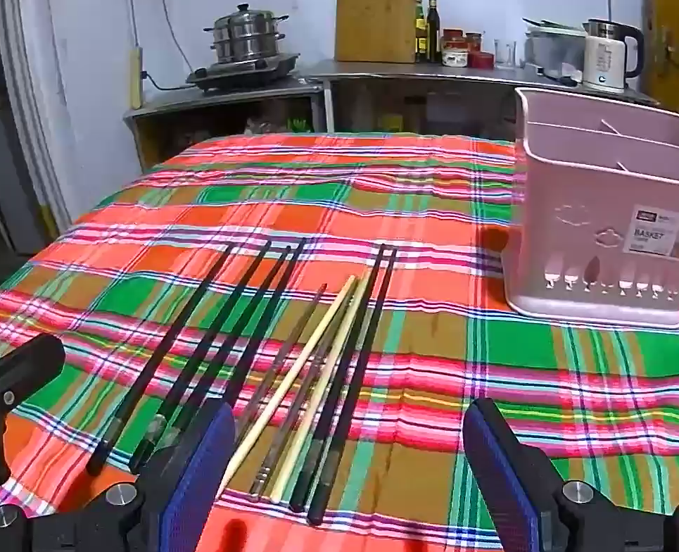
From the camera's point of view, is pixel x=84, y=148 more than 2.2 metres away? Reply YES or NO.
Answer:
NO.
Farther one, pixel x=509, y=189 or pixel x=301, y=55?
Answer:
Pixel x=301, y=55.
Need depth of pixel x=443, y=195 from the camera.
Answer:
0.434 metres.
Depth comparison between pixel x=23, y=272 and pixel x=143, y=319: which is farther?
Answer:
Pixel x=23, y=272.
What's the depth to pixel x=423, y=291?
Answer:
0.307 metres.
